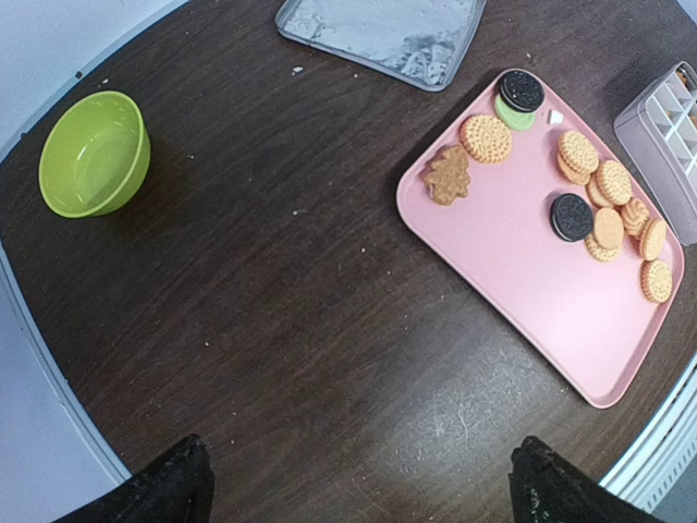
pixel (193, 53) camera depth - 12 inches
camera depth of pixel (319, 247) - 12 inches
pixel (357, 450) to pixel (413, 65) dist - 14 inches
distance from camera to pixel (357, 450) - 11 inches
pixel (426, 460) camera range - 11 inches
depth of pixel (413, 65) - 12 inches
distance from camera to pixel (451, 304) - 12 inches
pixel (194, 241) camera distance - 11 inches
